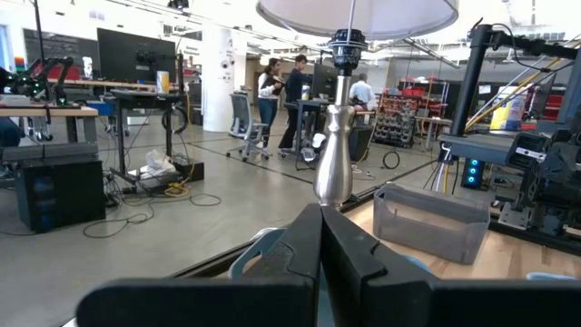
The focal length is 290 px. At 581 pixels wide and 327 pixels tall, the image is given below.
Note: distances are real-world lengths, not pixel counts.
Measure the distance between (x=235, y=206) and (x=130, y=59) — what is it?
1.84 meters

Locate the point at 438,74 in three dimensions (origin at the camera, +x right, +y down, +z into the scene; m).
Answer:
(1.990, -1.253, 4.015)

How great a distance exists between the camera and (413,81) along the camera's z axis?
3.94 metres

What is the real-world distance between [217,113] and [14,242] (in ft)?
9.45

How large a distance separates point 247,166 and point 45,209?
1826 mm

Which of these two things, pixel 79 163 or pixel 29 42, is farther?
pixel 29 42

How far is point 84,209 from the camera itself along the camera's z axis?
2179mm

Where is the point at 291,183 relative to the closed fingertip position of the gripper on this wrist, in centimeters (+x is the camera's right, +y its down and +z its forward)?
(-2.3, 15.3, 276.3)

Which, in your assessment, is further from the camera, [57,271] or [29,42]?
[29,42]

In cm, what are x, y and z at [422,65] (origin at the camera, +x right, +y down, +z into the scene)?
(180.3, -139.7, 407.3)

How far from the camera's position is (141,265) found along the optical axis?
171.8 centimetres

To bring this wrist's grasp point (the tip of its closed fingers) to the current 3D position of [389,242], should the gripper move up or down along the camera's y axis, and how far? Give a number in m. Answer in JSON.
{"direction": "down", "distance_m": 0.097}

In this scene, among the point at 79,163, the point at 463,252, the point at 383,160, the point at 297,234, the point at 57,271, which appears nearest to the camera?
the point at 297,234

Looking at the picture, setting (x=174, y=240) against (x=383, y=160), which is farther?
(x=383, y=160)

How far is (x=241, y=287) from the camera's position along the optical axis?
0.04m

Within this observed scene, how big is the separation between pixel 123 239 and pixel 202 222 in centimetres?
53.0

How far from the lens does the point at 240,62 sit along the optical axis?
15.046ft

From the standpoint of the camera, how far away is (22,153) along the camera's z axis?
202.1 centimetres

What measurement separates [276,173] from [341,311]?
306.0 centimetres

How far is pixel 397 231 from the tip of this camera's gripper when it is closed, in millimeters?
405

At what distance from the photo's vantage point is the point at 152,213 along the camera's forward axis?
7.610 ft

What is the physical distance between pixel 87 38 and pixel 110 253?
3723 millimetres

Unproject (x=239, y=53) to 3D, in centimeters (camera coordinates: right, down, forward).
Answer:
(-83.6, -175.3, 455.0)

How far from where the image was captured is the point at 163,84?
8.020 ft

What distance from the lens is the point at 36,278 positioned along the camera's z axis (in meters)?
1.61

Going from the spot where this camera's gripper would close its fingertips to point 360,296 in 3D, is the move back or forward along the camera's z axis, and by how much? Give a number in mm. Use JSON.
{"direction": "back", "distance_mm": 49}

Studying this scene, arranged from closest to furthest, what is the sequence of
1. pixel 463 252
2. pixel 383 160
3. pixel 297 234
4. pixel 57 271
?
1. pixel 297 234
2. pixel 463 252
3. pixel 57 271
4. pixel 383 160
